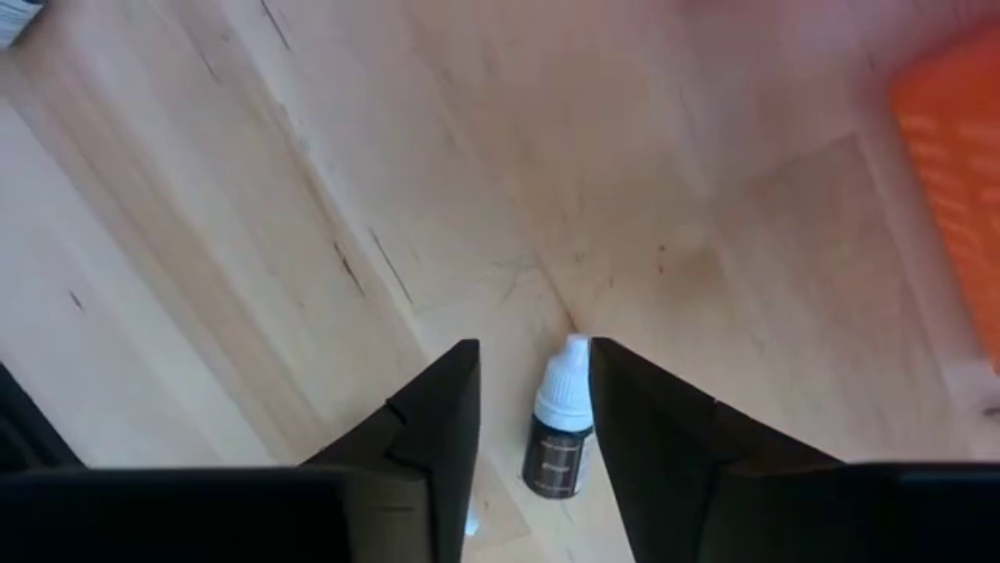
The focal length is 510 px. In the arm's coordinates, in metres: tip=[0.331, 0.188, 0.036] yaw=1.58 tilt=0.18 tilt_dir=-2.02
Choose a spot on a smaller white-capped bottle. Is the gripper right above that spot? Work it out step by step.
Smaller white-capped bottle: pixel (560, 443)
Spot straight below the gripper: (558, 300)
Offset right in the image ≈ 0.003 m
Offset up in the image ≈ -0.037 m
Image right, in the arm's axes = (cos(yaw), sin(yaw)) = (cos(1.58), sin(1.58)) = (-0.009, 1.000)
Image up, in the arm's axes = (-sin(yaw), cos(yaw)) = (-1.000, -0.009)
Move = offset right × image right + offset up × image up = 0.003 × (-0.009, 1.000) + (-0.037) × (-1.000, -0.009) = (0.037, 0.003) m
Target = tip + move = (0.331, 0.188) + (0.037, 0.003) = (0.368, 0.191) m
Distance to move = √(0.037² + 0.003²) = 0.037 m
Lined up (within 0.02 m)? 0.037 ≥ 0.02, so no
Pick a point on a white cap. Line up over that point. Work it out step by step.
White cap: pixel (564, 412)
Spot straight below the gripper: (558, 300)
Offset right in the image ≈ 0.004 m
Offset up in the image ≈ -0.027 m
Image right, in the arm's axes = (cos(yaw), sin(yaw)) = (cos(1.58), sin(1.58)) = (-0.009, 1.000)
Image up, in the arm's axes = (-sin(yaw), cos(yaw)) = (-1.000, -0.009)
Move = offset right × image right + offset up × image up = 0.004 × (-0.009, 1.000) + (-0.027) × (-1.000, -0.009) = (0.027, 0.004) m
Target = tip + move = (0.331, 0.188) + (0.027, 0.004) = (0.358, 0.192) m
Distance to move = √(0.027² + 0.004²) = 0.027 m
Lined up before the move (within 0.02 m)? 0.027 ≥ 0.02, so no
